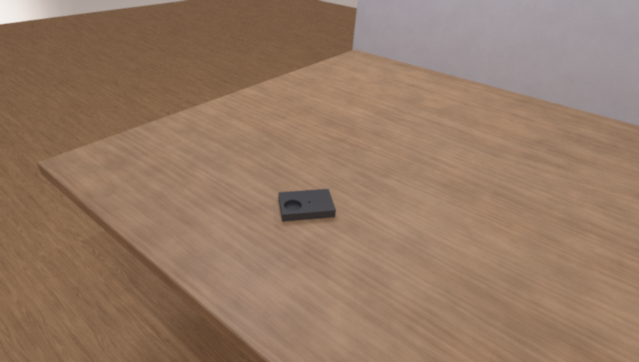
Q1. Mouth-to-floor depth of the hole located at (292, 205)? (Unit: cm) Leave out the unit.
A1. 0.9

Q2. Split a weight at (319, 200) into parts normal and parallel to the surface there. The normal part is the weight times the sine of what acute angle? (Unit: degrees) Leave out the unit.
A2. 90

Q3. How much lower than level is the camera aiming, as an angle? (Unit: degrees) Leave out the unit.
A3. 35

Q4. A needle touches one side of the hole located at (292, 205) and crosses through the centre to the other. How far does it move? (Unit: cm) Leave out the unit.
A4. 3.0

